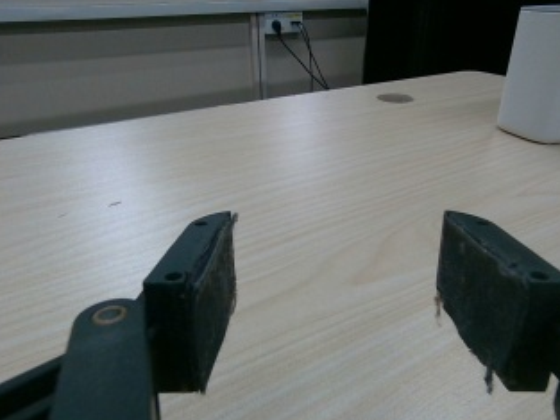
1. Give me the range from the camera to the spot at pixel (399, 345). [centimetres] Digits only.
15.8
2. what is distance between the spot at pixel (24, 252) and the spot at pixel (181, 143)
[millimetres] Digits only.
176
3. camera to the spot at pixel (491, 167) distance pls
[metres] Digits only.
0.307
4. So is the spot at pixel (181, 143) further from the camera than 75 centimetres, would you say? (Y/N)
N
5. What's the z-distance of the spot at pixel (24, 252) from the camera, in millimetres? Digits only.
227
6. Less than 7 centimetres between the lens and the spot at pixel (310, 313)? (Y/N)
N
